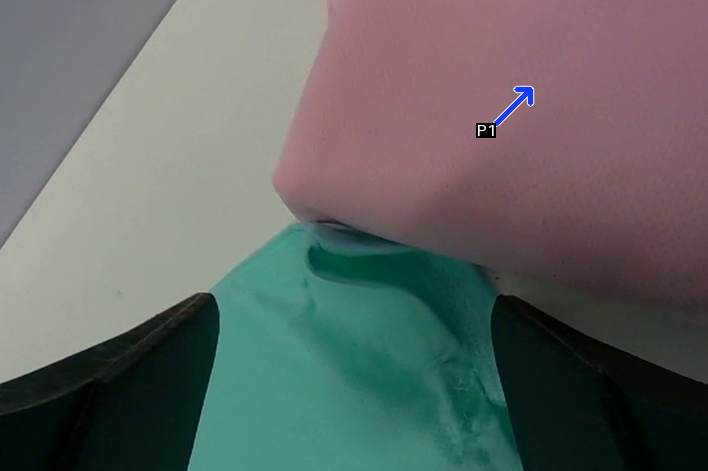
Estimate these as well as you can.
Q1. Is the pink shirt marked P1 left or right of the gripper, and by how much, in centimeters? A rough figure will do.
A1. 4 cm to the right.

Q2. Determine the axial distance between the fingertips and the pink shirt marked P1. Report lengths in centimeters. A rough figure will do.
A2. 1 cm.

